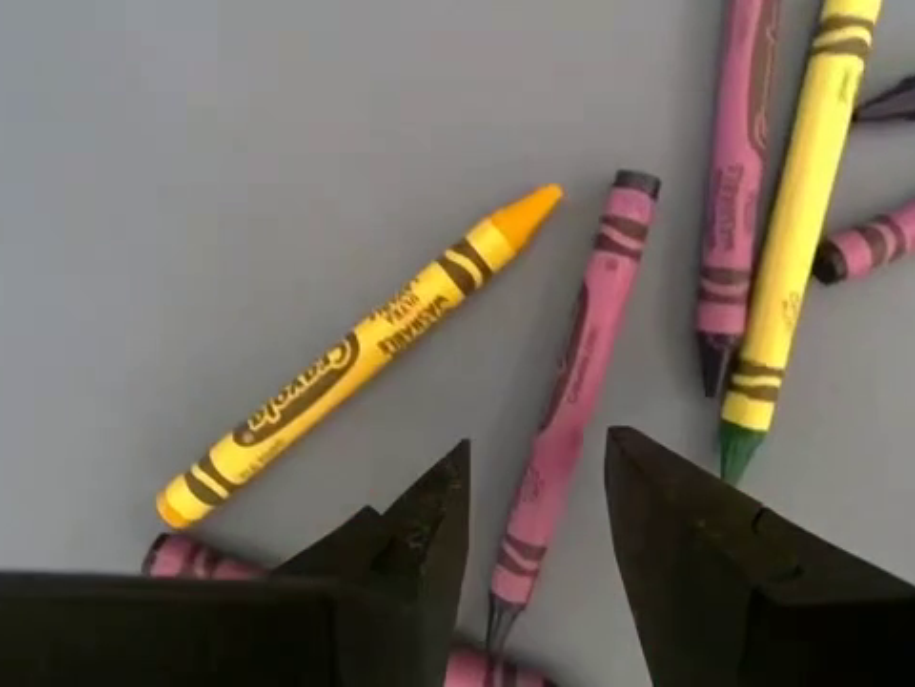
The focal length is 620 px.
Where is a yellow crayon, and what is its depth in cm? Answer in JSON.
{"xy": [481, 254], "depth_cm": 10.7}
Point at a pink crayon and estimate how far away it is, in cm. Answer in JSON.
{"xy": [894, 235], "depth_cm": 11.0}
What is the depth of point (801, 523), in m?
0.124
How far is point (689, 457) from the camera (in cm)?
12.1
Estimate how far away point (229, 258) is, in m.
0.115
